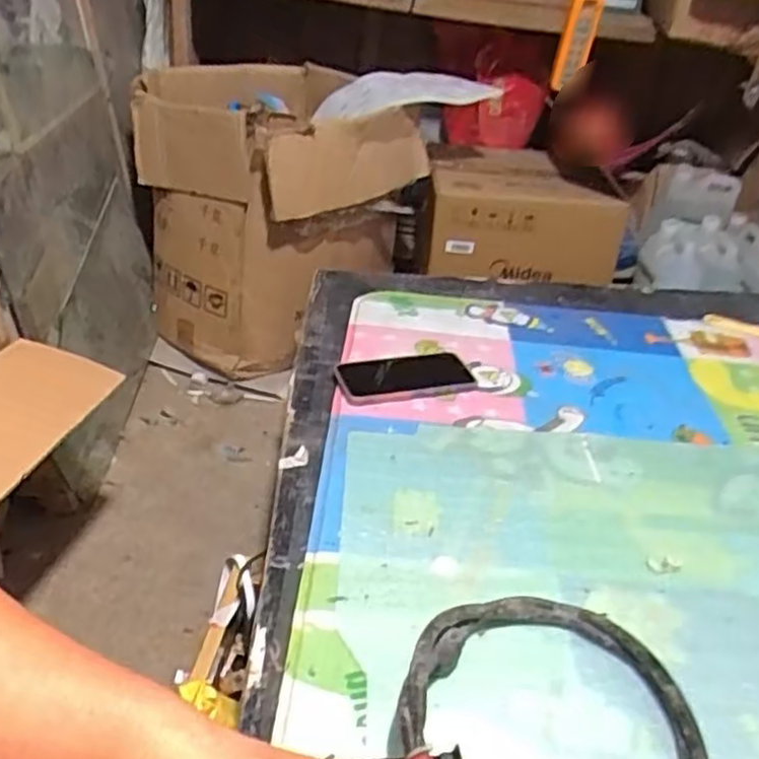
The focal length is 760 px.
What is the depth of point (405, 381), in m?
0.844
